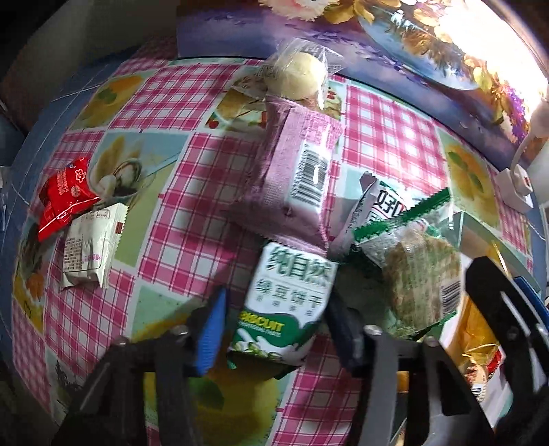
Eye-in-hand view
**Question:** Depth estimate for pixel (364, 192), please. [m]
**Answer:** 0.126m

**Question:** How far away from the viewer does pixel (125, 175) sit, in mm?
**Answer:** 144mm

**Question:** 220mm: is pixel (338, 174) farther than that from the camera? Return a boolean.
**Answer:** false

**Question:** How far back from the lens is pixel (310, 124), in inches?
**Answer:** 4.6in

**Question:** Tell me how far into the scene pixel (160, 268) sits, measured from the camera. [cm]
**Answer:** 12.7cm

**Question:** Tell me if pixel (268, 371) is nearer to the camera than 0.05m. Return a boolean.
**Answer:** false

